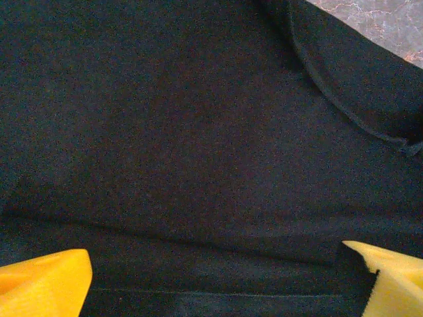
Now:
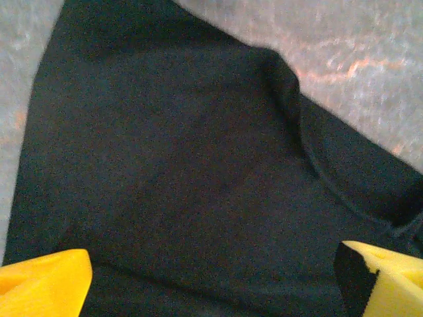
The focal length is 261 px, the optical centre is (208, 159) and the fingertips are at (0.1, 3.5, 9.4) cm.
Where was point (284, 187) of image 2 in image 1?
[280, 108]
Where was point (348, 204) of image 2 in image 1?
[356, 122]
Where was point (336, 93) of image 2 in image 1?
out of view
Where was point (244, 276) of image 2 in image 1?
[246, 219]
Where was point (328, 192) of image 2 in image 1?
[332, 109]
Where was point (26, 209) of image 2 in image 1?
out of view
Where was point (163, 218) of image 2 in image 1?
[139, 160]
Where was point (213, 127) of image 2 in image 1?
[182, 39]
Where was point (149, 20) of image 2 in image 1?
out of view
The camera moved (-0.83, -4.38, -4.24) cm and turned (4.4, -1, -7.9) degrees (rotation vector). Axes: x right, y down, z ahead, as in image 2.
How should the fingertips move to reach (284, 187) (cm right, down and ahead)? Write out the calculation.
Same point in image 1: (280, 108)
Lens distortion: small
Without the rotation = (280, 108) rotated by (-4.4, 1, 7.9) degrees = (289, 139)
Shift in y = 139 − 187 = -48 px
Pixels from centre = 139 − 159 = -20 px
Depth = (focal length × move down − pixels from centre × move ahead) ÷ shift = (261 × (-4.38) − (-20) × (-4.24)) ÷ (-48) = (-1143.18 − 84.8) ÷ (-48) = -1227.98 ÷ (-48) = 25.6 cm
Right of the camera = (x − centre x) × depth ÷ focal length = (284 − 208) × 25.6 ÷ 261 = 7.5 cm
Down from the camera = (y − centre y) × depth ÷ focal length = (187 − 159) × 25.6 ÷ 261 = 2.7 cm
Offset = (right, down, depth) − fingertips = (7.5, 2.7, 25.6) − (0.1, 3.5, 9.4) = (7.4, -0.8, 16.2) cm
Between the fingers? no
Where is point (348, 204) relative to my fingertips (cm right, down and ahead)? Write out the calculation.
Same point in image 1: (356, 122)
Lens distortion: small
Without the rotation = (356, 122) rotated by (-4.4, 1, 7.9) degrees = (364, 163)
Shift in y = 163 − 204 = -41 px
Pixels from centre = 163 − 159 = 4 px
Depth = (focal length × move down − pixels from centre × move ahead) ÷ shift = (261 × (-4.38) − 4 × (-4.24)) ÷ (-41) = (-1143.18 − (-16.96)) ÷ (-41) = -1126.22 ÷ (-41) = 27.5 cm
Right of the camera ≈ 14.9 cm
Down from the camera ≈ 4.8 cm
Offset = (right, down, depth) − fingertips = (14.9, 4.8, 27.5) − (0.1, 3.5, 9.4) = (14.8, 1.3, 18.1) cm
Between the fingers? no
